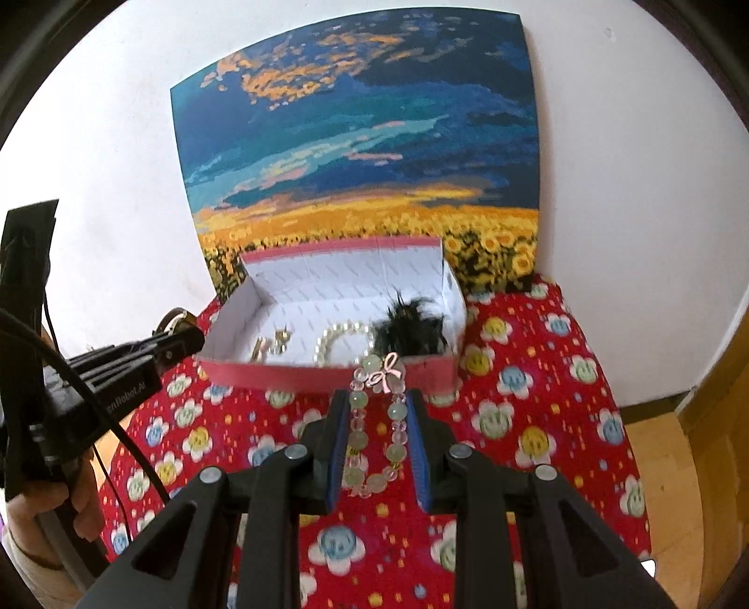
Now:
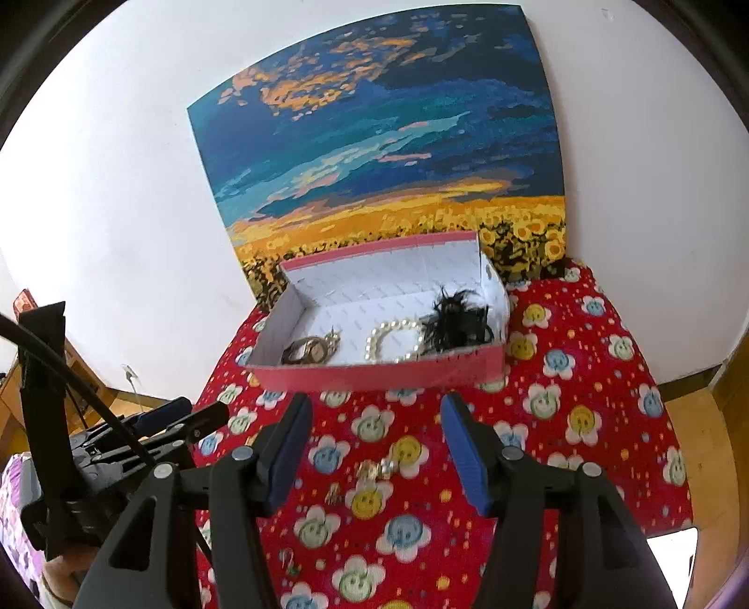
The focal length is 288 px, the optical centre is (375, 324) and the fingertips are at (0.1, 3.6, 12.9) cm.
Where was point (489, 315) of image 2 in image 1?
[446, 325]
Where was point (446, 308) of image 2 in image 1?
[400, 315]
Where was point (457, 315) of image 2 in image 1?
[411, 323]
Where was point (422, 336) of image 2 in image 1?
[373, 342]
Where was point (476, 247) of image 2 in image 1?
[439, 254]
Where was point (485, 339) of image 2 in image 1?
[438, 350]
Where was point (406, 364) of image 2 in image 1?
[353, 369]
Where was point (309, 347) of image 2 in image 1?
[260, 343]
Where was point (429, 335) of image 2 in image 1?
[380, 341]
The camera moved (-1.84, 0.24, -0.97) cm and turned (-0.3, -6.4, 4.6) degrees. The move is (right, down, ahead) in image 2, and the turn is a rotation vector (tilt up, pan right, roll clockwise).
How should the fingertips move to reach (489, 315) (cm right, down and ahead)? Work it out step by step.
Match in image 1: (446, 325)
Lens distortion: small
Corrected for the turn = (446, 325) rotated by (0.3, 6.4, -4.6) degrees = (481, 316)
Parallax in x = 481 - 489 = -8 px, too small to triangulate
Depth by eye ≈ 29.9 cm
Right of the camera ≈ 12.6 cm
Down from the camera ≈ -1.1 cm
From the fingertips = (right, down, depth) - fingertips = (12.6, -1.1, 29.9) - (0.1, 3.6, 12.9) = (12.5, -4.7, 17.0) cm
Would the fingertips close on that exact spot? no
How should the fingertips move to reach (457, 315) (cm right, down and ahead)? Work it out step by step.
Match in image 1: (411, 323)
Lens distortion: too large to triangulate
Depth by eye ≈ 28.6 cm
Right of the camera ≈ 8.3 cm
Down from the camera ≈ -1.0 cm
From the fingertips = (right, down, depth) - fingertips = (8.3, -1.0, 28.6) - (0.1, 3.6, 12.9) = (8.2, -4.6, 15.7) cm
Would the fingertips close on that exact spot? no
